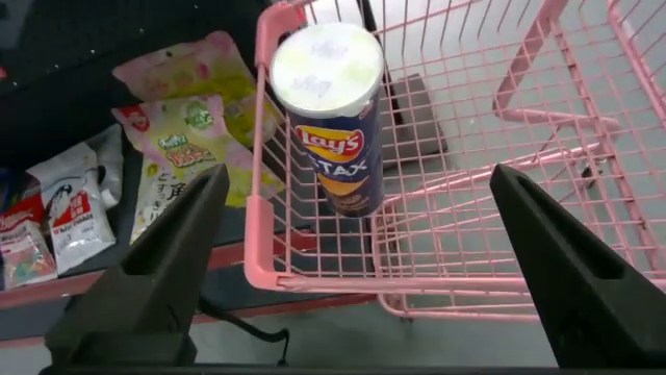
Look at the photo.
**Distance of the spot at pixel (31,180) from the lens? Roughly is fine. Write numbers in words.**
Seventy-three centimetres

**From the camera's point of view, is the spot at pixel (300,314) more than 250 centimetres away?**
No

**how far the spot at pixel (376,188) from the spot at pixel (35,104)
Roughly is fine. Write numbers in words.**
Sixty-six centimetres

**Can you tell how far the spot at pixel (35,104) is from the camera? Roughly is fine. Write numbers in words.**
Sixty-two centimetres

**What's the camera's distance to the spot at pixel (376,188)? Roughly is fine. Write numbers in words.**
Thirty-four centimetres

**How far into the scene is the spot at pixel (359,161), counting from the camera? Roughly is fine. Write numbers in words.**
Twenty-seven centimetres

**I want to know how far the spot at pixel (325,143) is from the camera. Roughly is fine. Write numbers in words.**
Twenty-four centimetres

